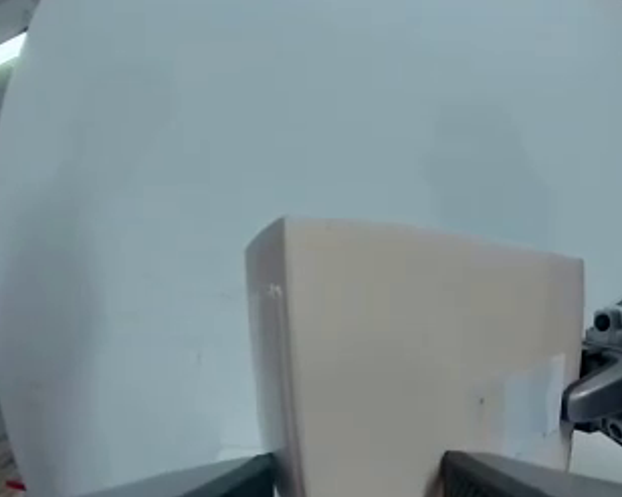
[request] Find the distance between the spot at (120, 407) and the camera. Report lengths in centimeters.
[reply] ~50.5 centimetres
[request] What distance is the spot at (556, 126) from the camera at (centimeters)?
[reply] ~54.7 centimetres
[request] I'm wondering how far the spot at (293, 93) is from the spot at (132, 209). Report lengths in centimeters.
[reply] ~35.7 centimetres
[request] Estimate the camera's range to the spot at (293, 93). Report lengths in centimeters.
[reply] ~55.6 centimetres
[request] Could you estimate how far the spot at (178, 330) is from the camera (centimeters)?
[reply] ~51.8 centimetres
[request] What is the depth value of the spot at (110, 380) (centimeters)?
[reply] ~51.1 centimetres
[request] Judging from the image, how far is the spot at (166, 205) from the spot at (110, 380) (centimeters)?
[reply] ~34.7 centimetres
